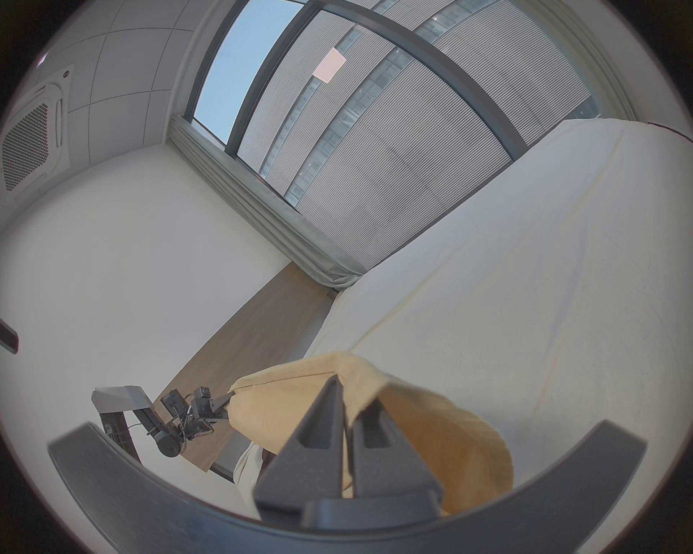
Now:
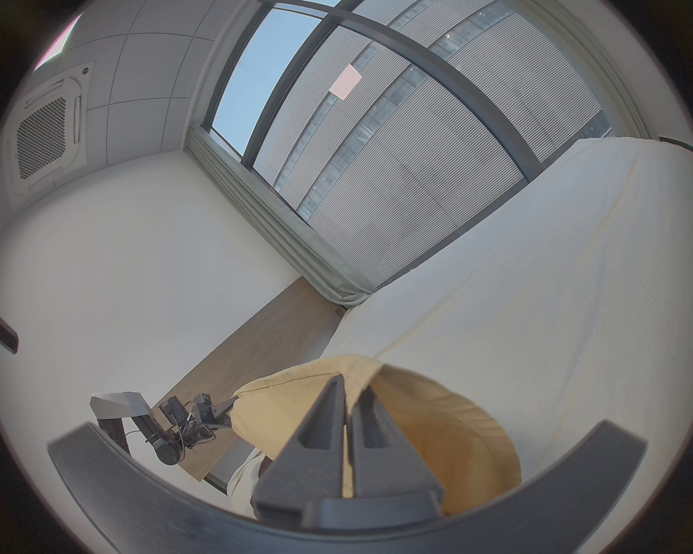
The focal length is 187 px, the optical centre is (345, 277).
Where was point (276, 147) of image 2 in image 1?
[260, 134]
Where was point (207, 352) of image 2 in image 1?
[203, 343]
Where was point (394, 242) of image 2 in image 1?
[382, 225]
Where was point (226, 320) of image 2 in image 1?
[219, 310]
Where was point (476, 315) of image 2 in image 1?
[463, 288]
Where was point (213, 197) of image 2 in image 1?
[198, 187]
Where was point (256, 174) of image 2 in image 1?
[241, 162]
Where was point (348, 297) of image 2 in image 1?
[339, 279]
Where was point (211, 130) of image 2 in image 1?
[193, 120]
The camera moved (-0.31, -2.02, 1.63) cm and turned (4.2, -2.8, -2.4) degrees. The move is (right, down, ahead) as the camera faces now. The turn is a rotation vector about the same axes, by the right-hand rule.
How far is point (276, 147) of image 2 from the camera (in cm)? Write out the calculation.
Same point in image 1: (260, 134)
Lens distortion: too large to triangulate
Estimated depth ~ 124.0 cm
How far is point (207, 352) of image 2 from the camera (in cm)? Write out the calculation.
Same point in image 1: (203, 343)
Lens distortion: too large to triangulate
Estimated depth ~ 84.3 cm
